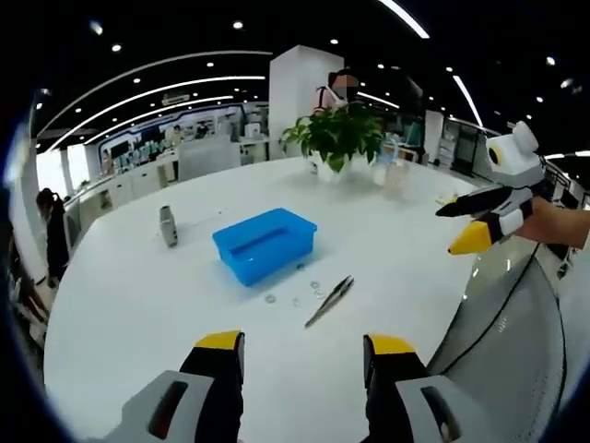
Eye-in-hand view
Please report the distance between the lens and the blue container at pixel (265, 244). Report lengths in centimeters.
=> 40.3 centimeters
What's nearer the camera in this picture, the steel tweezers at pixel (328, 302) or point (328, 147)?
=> The steel tweezers at pixel (328, 302)
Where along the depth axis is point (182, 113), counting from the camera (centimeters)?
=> 377.3 centimeters
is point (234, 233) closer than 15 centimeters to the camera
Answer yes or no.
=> No
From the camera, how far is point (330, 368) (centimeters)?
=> 19.6 centimeters
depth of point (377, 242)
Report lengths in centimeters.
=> 41.7 centimeters
